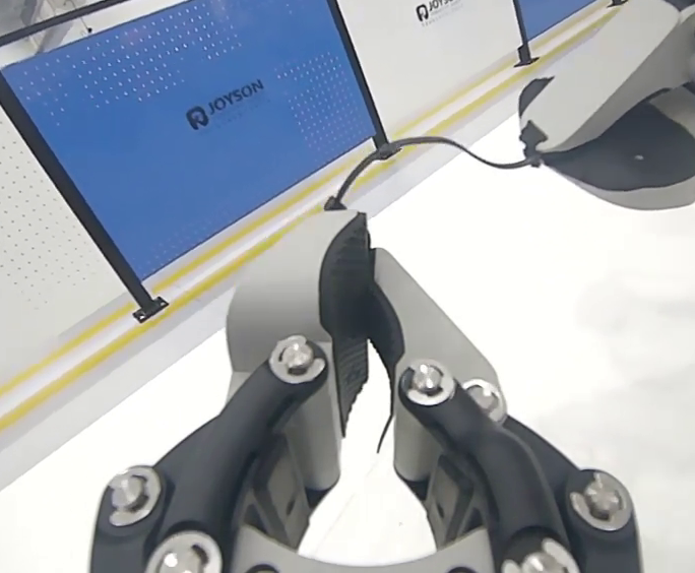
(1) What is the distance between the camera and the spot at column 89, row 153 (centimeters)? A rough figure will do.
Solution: 184 cm
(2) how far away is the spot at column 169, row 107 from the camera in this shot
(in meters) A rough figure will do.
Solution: 1.98 m
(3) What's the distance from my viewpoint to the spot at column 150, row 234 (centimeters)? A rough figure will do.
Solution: 206 cm
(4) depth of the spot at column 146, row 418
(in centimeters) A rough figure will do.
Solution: 40 cm
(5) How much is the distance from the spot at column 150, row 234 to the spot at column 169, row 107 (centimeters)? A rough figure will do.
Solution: 54 cm
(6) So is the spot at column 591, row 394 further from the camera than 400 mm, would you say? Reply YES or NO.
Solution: NO
